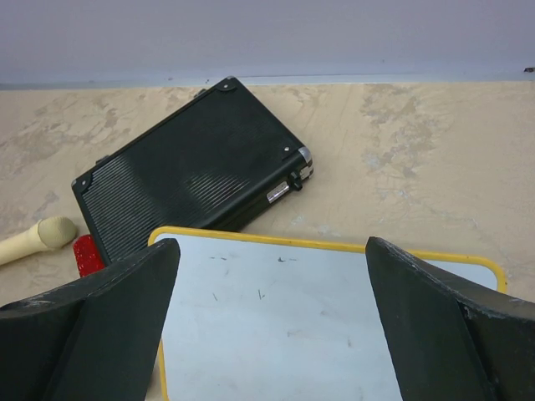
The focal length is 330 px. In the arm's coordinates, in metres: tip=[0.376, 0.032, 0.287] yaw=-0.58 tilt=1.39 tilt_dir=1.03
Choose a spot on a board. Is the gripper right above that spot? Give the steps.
Board: pixel (272, 319)
Where the gripper would land: (310, 313)
Gap right in the picture: about -0.036 m
Gap up in the picture: about -0.002 m
Picture right, in the arm's axes = (cos(yaw), sin(yaw)) = (cos(-0.58), sin(-0.58)) = (0.836, -0.548)
Picture up, in the arm's axes = (-sin(yaw), cos(yaw)) = (0.548, 0.836)
Move = gap right * picture right + gap up * picture up = -0.036 * (0.836, -0.548) + (-0.002) * (0.548, 0.836) = (-0.031, 0.018) m
New position = tip + move = (0.376, 0.032) + (-0.031, 0.018) = (0.345, 0.050) m
Length of the move = sqrt((-0.031)^2 + 0.018^2) = 0.036 m
Lined up (within 0.02 m)? 0.036 >= 0.02, so no
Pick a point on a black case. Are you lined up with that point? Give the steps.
Black case: pixel (211, 167)
Where the gripper would land: (310, 313)
Gap right in the picture: about -0.127 m
Gap up in the picture: about 0.200 m
Picture right, in the arm's axes = (cos(yaw), sin(yaw)) = (cos(-0.58), sin(-0.58)) = (0.836, -0.548)
Picture up, in the arm's axes = (-sin(yaw), cos(yaw)) = (0.548, 0.836)
Move = gap right * picture right + gap up * picture up = -0.127 * (0.836, -0.548) + 0.200 * (0.548, 0.836) = (0.003, 0.237) m
New position = tip + move = (0.376, 0.032) + (0.003, 0.237) = (0.379, 0.269) m
Length of the move = sqrt(0.003^2 + 0.237^2) = 0.237 m
Lined up (within 0.02 m)? 0.237 >= 0.02, so no
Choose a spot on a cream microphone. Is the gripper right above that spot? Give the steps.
Cream microphone: pixel (51, 233)
Where the gripper would land: (310, 313)
Gap right in the picture: about -0.372 m
Gap up in the picture: about 0.135 m
Picture right, in the arm's axes = (cos(yaw), sin(yaw)) = (cos(-0.58), sin(-0.58)) = (0.836, -0.548)
Picture up, in the arm's axes = (-sin(yaw), cos(yaw)) = (0.548, 0.836)
Move = gap right * picture right + gap up * picture up = -0.372 * (0.836, -0.548) + 0.135 * (0.548, 0.836) = (-0.237, 0.317) m
New position = tip + move = (0.376, 0.032) + (-0.237, 0.317) = (0.139, 0.349) m
Length of the move = sqrt((-0.237)^2 + 0.317^2) = 0.396 m
Lined up (within 0.02 m)? 0.396 >= 0.02, so no
